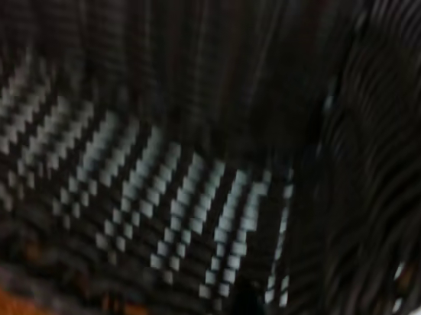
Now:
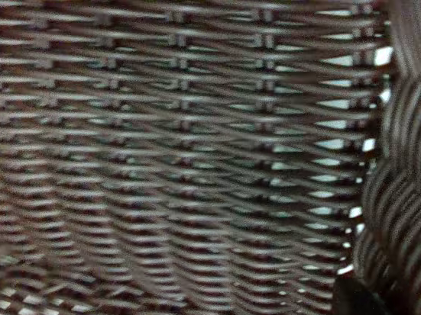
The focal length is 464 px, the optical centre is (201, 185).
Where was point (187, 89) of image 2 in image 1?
out of view
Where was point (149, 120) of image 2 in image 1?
out of view
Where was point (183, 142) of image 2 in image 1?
out of view
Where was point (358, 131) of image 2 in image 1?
out of view
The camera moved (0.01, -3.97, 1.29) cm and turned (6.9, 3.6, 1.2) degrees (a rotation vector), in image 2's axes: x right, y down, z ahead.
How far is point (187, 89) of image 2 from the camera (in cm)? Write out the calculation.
In image 1: out of view, so can't triangulate
Depth ≈ 15.3 cm
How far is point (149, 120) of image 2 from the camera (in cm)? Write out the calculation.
In image 1: out of view, so can't triangulate
Depth ≈ 16.2 cm
